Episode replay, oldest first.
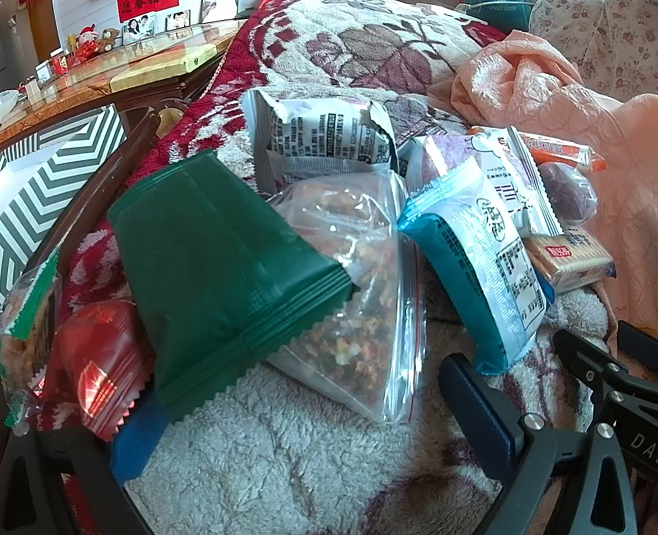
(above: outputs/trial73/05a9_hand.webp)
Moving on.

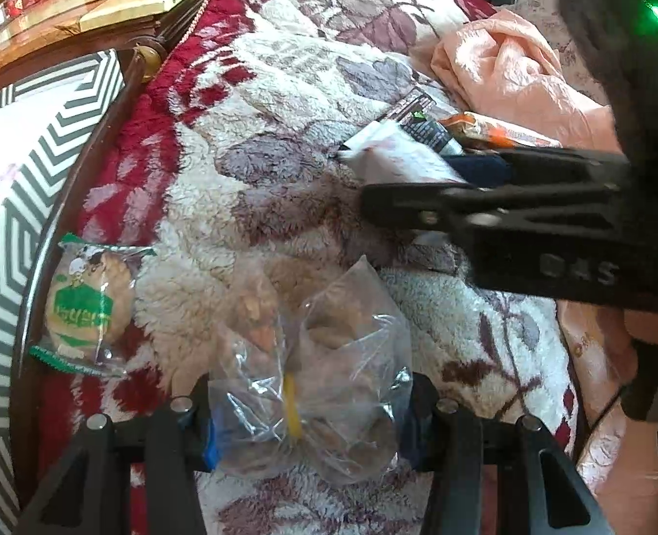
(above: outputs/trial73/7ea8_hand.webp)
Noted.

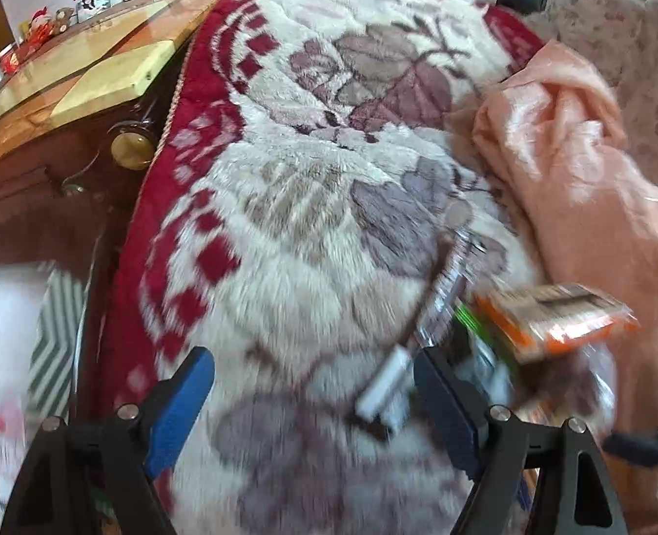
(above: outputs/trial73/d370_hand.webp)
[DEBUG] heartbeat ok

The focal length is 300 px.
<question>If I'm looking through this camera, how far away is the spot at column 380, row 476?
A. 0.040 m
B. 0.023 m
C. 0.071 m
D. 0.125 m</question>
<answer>D</answer>
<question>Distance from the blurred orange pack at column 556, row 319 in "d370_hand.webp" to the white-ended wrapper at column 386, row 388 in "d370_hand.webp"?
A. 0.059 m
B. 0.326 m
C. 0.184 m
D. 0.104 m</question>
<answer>D</answer>
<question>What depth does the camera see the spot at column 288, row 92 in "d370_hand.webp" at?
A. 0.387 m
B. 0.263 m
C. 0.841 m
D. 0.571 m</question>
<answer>B</answer>
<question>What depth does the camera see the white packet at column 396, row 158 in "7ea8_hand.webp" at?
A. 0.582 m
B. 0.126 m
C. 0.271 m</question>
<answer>B</answer>
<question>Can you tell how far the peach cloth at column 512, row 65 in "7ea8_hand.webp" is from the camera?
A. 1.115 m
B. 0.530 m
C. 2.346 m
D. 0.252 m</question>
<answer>D</answer>
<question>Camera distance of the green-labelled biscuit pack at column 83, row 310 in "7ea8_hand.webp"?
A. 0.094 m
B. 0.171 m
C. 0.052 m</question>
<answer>A</answer>
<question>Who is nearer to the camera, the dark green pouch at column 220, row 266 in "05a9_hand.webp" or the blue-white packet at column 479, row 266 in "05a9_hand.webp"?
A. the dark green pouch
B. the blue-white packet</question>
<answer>A</answer>
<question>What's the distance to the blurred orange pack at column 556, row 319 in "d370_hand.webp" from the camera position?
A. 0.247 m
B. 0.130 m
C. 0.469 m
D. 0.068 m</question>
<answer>B</answer>
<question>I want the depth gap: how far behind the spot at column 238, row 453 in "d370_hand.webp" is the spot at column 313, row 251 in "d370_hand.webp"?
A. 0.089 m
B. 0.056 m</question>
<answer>B</answer>
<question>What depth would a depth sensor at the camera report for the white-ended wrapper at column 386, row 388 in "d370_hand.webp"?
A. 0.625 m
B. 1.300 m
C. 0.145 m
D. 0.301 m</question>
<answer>C</answer>
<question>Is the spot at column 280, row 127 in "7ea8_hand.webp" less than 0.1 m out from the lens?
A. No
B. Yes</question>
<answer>A</answer>
